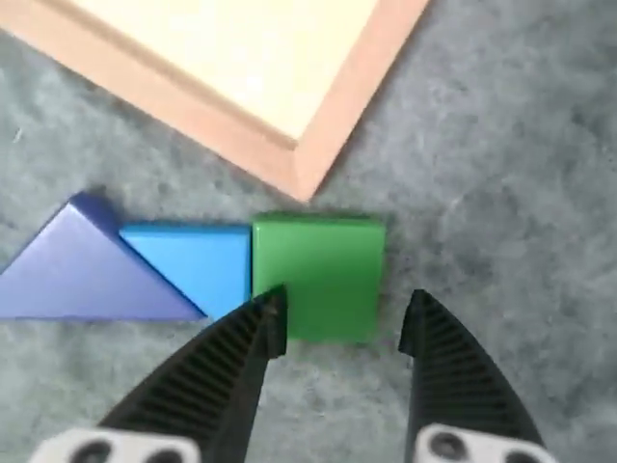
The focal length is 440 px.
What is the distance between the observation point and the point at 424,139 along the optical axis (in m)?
0.120

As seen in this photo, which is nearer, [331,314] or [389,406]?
[331,314]

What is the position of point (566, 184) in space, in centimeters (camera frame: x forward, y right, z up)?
(12.4, 7.4, 1.2)

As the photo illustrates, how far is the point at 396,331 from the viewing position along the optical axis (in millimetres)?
135

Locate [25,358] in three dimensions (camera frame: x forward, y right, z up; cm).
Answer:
(13.2, -8.3, -4.0)

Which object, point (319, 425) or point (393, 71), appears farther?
point (319, 425)

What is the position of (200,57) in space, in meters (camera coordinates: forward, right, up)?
(0.109, -0.025, 0.042)

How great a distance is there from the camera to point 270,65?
0.359ft

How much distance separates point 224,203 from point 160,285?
0.028 metres

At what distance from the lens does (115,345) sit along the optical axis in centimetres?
13.2

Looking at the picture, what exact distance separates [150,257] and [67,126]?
40 millimetres

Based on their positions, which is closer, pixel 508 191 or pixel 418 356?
pixel 418 356

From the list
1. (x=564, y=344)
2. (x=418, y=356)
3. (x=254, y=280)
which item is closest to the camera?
(x=418, y=356)

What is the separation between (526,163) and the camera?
4.82 inches

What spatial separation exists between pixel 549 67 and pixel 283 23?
2.77 inches

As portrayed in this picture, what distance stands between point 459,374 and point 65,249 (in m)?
0.099

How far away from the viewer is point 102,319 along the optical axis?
0.120m

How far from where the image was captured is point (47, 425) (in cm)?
13.8

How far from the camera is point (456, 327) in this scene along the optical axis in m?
0.104

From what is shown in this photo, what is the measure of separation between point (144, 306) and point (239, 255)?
30mm

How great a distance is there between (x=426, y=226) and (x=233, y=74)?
0.220 feet

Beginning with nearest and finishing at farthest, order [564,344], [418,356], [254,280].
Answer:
[418,356] < [254,280] < [564,344]

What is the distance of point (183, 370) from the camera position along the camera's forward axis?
91mm
